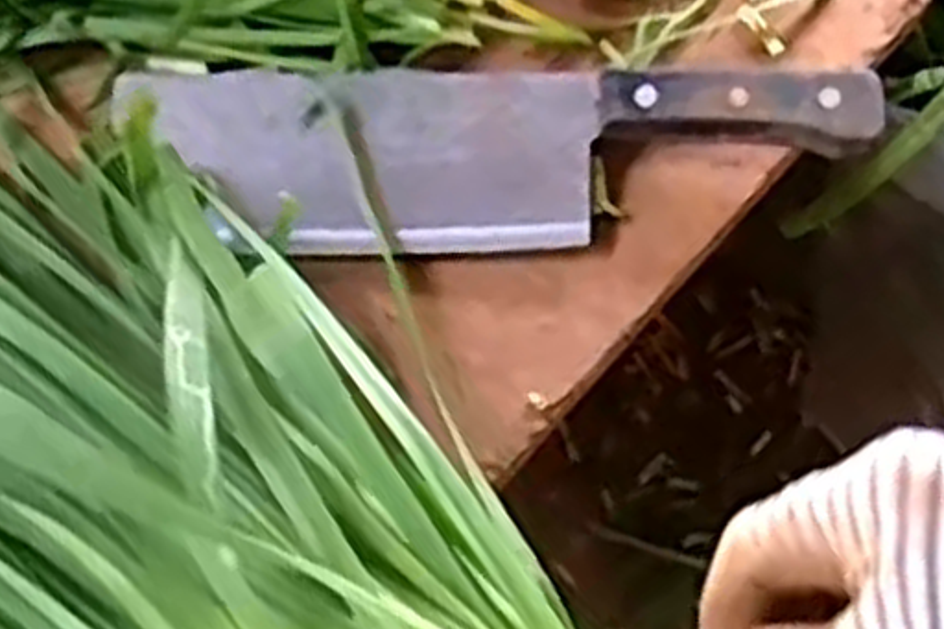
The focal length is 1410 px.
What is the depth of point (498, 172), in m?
0.48
